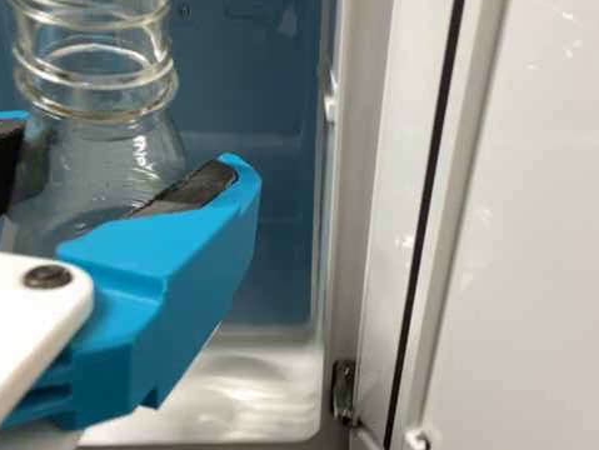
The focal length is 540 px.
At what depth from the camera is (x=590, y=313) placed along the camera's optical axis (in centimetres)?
12.1

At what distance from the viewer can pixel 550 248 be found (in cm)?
12.8

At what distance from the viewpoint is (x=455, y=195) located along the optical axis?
156 millimetres

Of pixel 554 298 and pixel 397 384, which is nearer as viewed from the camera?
pixel 554 298

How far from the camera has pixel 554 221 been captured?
0.13m

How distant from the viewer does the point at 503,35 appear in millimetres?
130

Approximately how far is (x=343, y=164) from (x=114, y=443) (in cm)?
18.7

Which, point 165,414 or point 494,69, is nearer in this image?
point 494,69

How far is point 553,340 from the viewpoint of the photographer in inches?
5.26

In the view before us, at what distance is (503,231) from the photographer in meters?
0.14

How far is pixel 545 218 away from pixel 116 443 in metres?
0.24

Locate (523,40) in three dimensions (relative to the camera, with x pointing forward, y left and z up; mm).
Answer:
(124, -52, 43)

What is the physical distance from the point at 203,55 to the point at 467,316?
28.5 cm

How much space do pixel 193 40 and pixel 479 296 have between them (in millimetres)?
292

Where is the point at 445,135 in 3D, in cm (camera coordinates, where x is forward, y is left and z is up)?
(15.1, -4.1, 2.5)

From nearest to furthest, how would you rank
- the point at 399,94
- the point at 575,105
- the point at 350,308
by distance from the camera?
the point at 575,105 → the point at 399,94 → the point at 350,308

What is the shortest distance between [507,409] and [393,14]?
0.405ft

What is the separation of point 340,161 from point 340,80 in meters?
0.03

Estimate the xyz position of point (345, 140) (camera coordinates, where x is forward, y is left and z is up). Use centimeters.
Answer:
(19.7, -1.7, 3.1)

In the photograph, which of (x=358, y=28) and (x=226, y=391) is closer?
(x=358, y=28)

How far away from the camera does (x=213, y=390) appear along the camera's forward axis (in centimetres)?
30.0

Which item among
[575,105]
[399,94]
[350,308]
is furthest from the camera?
[350,308]

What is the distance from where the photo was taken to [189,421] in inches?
11.25
